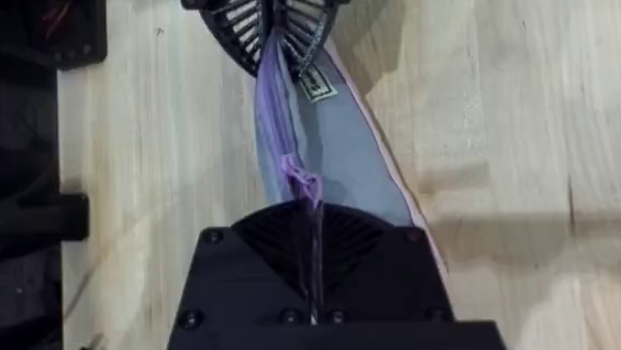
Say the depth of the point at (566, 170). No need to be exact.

10 inches

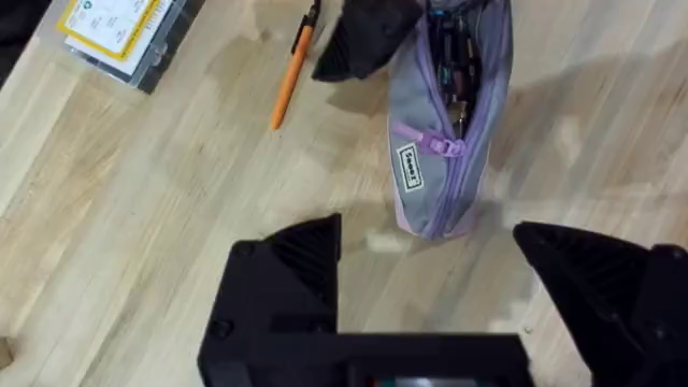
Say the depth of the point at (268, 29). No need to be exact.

17 inches

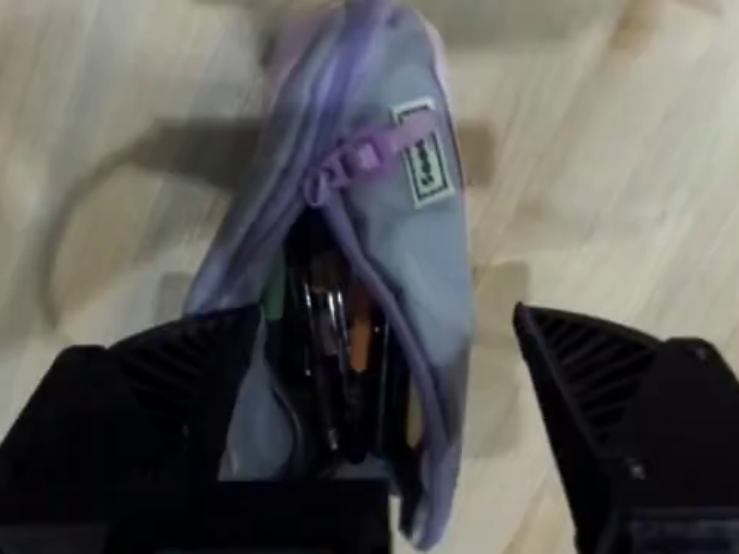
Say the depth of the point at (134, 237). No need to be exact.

11 inches

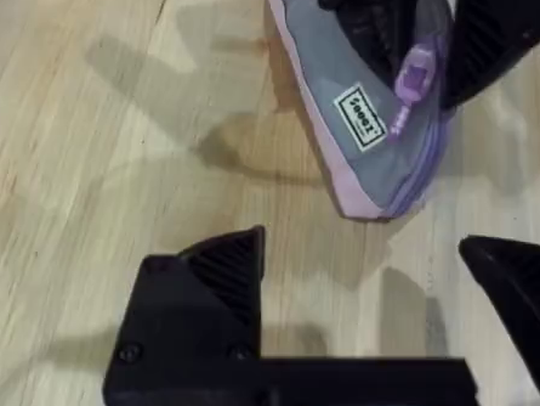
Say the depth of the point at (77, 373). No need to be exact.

10 inches

